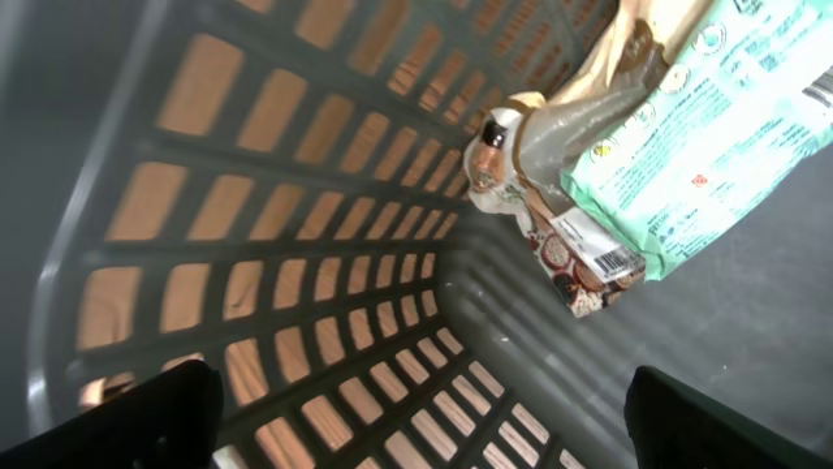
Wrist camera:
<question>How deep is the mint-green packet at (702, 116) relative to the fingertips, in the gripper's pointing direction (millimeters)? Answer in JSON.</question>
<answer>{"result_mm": 113}</answer>
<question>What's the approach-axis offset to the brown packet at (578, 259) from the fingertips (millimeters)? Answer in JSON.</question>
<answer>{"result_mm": 138}</answer>
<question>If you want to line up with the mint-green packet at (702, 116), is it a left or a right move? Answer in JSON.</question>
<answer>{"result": "right"}</answer>
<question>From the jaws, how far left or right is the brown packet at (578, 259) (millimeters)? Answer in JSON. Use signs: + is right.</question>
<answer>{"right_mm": 91}</answer>
